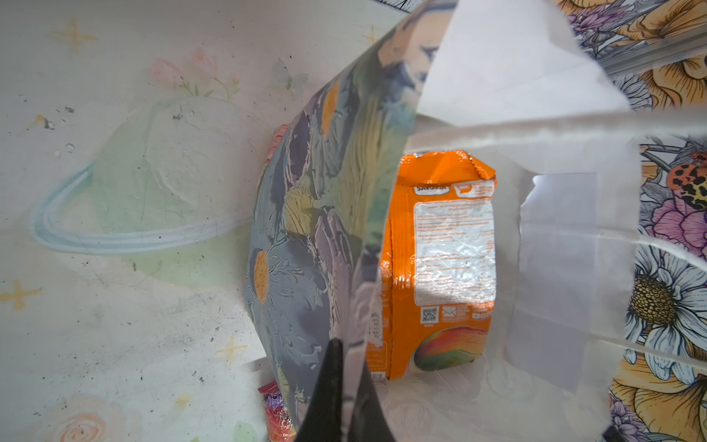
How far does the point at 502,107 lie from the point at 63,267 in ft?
1.144

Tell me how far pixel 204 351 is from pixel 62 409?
11.5 centimetres

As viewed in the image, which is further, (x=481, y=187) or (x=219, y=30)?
(x=219, y=30)

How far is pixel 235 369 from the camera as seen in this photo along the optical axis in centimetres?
28.8

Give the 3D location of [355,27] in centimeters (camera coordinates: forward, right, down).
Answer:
(33.5, 0.8, -24.0)

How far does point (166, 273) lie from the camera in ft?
0.830

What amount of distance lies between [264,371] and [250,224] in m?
0.170

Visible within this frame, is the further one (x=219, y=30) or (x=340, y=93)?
(x=219, y=30)

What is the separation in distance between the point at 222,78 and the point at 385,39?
26.5 centimetres

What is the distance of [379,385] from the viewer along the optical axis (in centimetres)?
14.9

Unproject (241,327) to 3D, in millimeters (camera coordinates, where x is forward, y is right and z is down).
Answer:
(288, -125, 121)

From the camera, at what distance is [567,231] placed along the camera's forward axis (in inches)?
6.40

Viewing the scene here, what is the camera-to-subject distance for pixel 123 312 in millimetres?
239

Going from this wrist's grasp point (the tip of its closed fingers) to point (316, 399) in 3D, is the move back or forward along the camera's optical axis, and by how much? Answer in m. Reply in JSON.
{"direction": "back", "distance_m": 0.028}

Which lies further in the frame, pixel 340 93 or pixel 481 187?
pixel 481 187

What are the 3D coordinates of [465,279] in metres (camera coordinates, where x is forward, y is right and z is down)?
(0.146, 0.069, 0.035)

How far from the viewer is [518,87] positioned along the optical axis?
3.47 inches

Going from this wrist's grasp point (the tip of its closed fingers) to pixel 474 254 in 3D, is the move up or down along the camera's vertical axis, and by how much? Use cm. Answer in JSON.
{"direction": "up", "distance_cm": 3.0}

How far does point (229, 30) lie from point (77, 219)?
0.748ft

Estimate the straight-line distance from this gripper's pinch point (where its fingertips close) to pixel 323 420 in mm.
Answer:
35

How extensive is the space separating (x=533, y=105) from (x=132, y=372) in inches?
14.75

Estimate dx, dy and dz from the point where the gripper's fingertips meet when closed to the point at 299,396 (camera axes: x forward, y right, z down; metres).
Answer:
(0.029, -0.025, 0.034)

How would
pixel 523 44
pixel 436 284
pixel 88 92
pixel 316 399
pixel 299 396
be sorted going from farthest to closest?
1. pixel 88 92
2. pixel 436 284
3. pixel 299 396
4. pixel 523 44
5. pixel 316 399

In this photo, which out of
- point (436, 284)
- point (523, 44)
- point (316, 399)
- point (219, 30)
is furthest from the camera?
point (219, 30)

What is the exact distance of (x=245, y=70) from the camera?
0.906 ft

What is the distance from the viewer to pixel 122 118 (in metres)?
0.231

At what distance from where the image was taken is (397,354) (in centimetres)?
15.4
